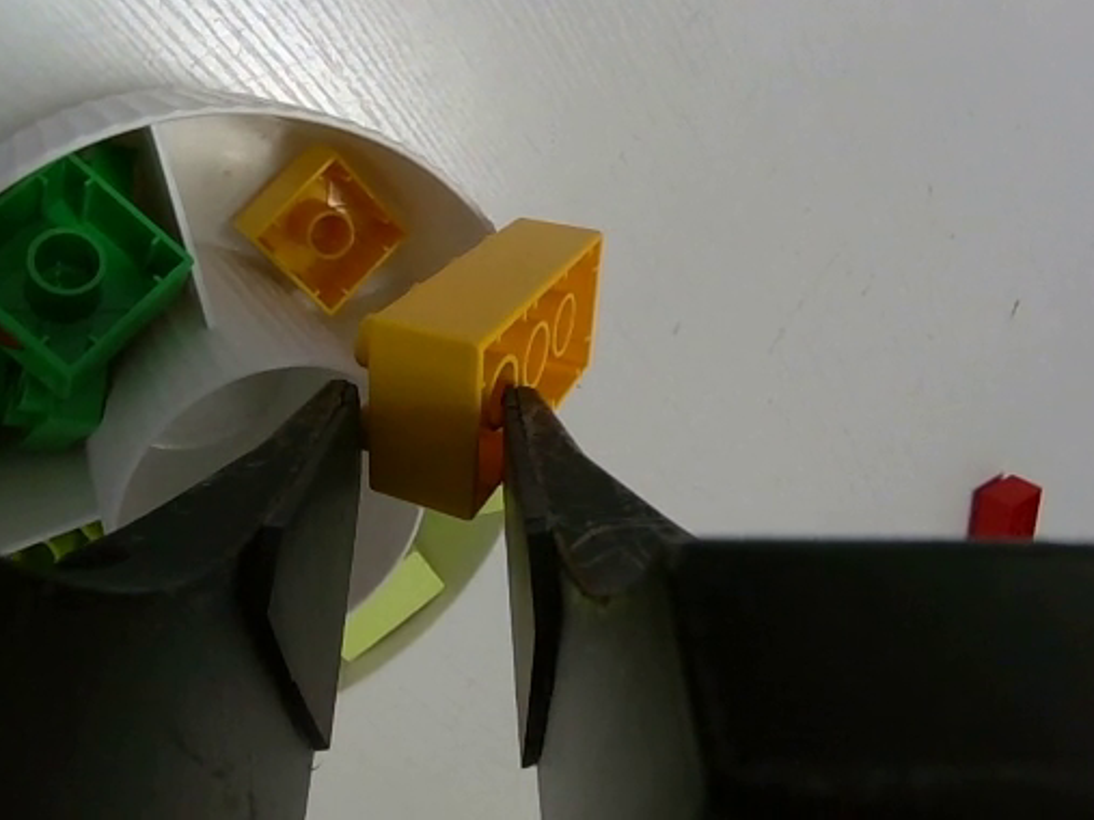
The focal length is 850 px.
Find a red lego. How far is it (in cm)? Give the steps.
Position in the image: (1004, 512)
Opposite edges: (972, 507), (1038, 507)
Span in pixels = 1038 - 972 = 66 px
Real span: about 3.9 cm
Distance = focal length * real span / span in pixels = 850 * 3.9 / 66 = 50.2 cm
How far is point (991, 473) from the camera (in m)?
0.53
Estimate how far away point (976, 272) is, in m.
0.46
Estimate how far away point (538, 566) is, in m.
0.07
